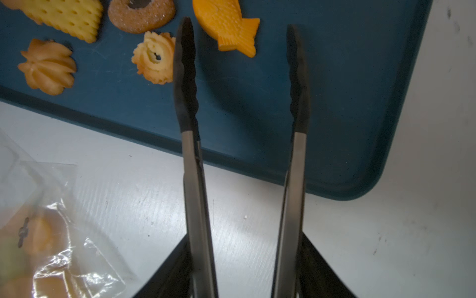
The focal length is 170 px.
Query: Which way is the fish cookie from the hand, and how far along each of the hand's axes? Reply in plain English.
Result: The end effector reaches the fish cookie with its fingertips after moving 0.014 m left, 0.109 m up and 0.100 m forward.
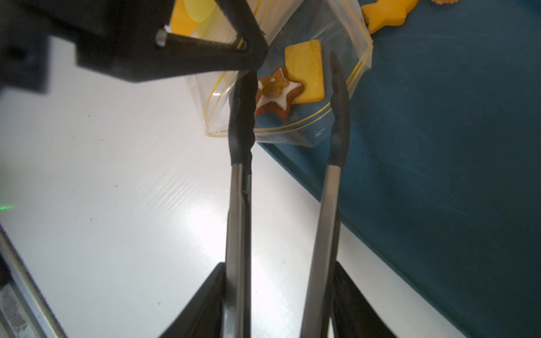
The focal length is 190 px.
Query: Which way is the brown iced star cookie near (276, 92) from the hand, and how far along each of the hand's axes? Reply in plain English.
Result: The end effector reaches the brown iced star cookie near (276, 92) with its fingertips after moving 0.001 m right, 0.066 m up and 0.128 m forward.
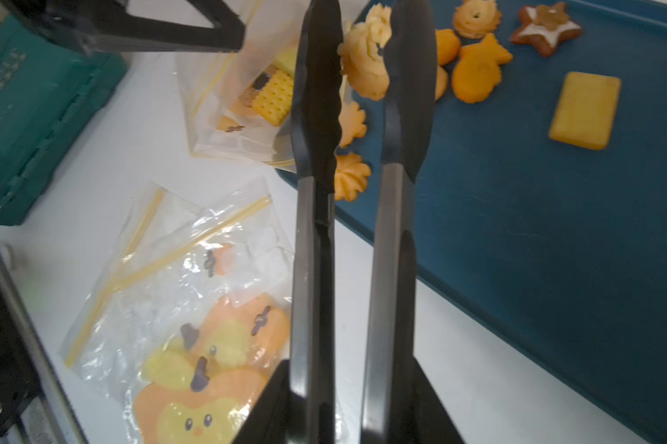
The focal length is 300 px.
Query: Which way is the pale swirled cookie near (365, 57) from the hand, and how far along each of the hand's axes? Reply in plain English.
Result: The end effector reaches the pale swirled cookie near (365, 57) with its fingertips after moving 0.008 m right, 0.085 m up and 0.063 m forward.
